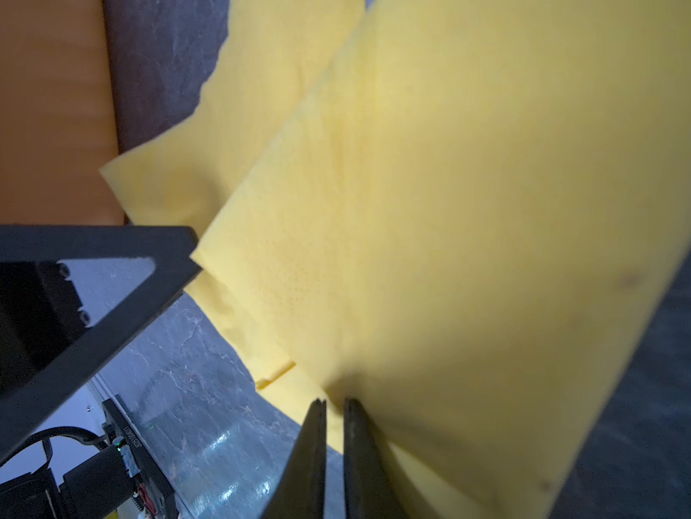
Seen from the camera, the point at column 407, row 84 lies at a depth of 0.059 metres.
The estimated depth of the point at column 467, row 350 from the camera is 0.069 metres.
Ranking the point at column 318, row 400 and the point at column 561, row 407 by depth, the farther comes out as the point at column 318, row 400.
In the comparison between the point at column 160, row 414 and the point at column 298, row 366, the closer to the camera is the point at column 298, row 366.
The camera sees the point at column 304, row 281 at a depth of 0.090 metres.
